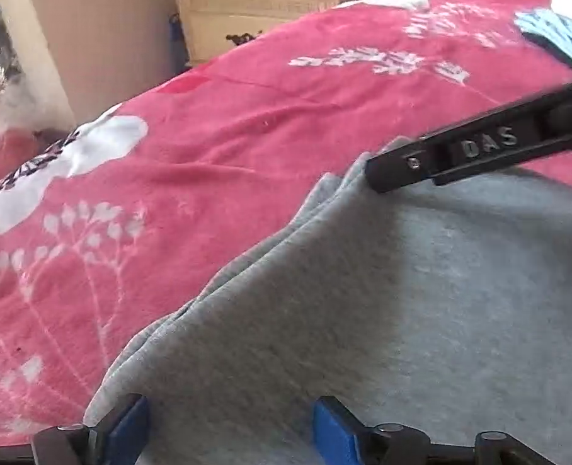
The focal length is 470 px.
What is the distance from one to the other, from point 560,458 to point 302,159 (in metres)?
0.255

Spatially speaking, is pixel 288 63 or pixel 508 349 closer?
pixel 508 349

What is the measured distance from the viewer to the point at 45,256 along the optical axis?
0.272 meters

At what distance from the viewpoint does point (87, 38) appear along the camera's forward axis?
3.961ft

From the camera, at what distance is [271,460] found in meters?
0.133

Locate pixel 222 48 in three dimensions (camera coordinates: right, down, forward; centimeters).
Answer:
(-16.4, -51.3, 123.4)

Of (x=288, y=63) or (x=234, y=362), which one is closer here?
(x=234, y=362)

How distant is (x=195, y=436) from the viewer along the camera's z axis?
0.137 meters

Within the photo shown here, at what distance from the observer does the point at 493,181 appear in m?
0.228

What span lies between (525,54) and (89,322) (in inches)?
21.20

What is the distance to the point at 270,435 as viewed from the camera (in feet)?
0.455

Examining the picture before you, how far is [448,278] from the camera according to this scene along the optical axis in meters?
0.190

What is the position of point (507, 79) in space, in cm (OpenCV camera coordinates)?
(23.0, -16.2, 43.2)

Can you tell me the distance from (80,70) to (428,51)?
1.105 m

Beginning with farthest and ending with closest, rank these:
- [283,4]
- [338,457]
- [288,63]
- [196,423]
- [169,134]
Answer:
[283,4]
[288,63]
[169,134]
[196,423]
[338,457]

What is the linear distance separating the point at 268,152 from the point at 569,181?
8.96 inches

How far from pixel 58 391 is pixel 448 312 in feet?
0.589

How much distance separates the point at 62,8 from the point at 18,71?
0.383 meters

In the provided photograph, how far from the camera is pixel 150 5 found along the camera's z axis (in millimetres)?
1278

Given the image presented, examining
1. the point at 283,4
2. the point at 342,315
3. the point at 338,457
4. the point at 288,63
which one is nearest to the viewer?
the point at 338,457

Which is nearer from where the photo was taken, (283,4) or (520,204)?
(520,204)

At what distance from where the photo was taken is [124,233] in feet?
0.927

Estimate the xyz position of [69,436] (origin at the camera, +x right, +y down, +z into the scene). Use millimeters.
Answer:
(-49, 46, 91)
